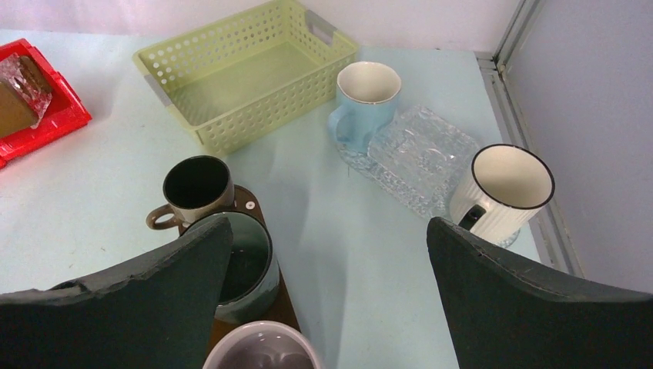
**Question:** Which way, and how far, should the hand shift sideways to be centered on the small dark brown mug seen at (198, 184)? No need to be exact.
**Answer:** left 14cm

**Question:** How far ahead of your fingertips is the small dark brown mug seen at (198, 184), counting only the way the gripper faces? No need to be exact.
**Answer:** 15cm

